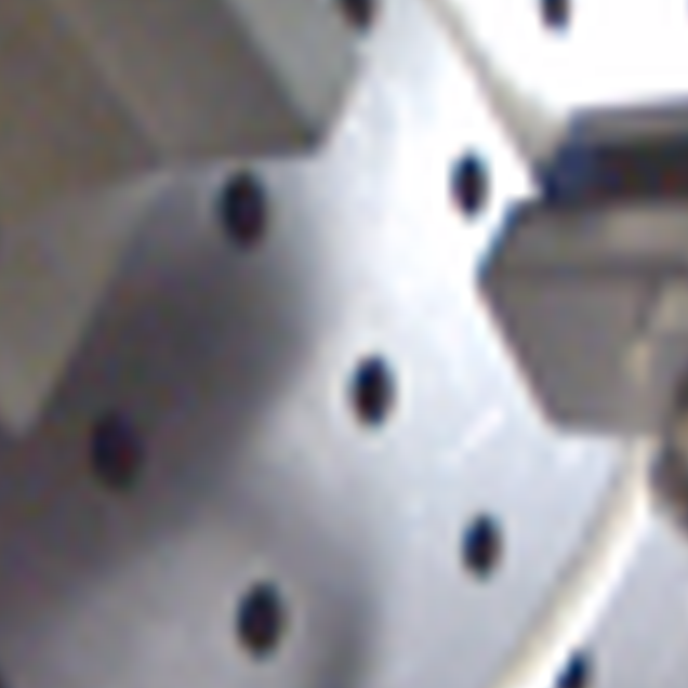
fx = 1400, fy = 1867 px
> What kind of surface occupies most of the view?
A silvery, metallic-looking plate.
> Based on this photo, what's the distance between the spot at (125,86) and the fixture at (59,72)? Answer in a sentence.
The spot at (125,86) and the fixture at (59,72) sit about 0.7 centimetres from each other.
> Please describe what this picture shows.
The picture is a blurry close-up of a silvery, metallic-looking plate with dark holes and angular cut-outs.
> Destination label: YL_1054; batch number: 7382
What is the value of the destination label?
The destination label is YL_1054.
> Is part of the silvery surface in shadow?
Yes, part of the surface is in shadow.
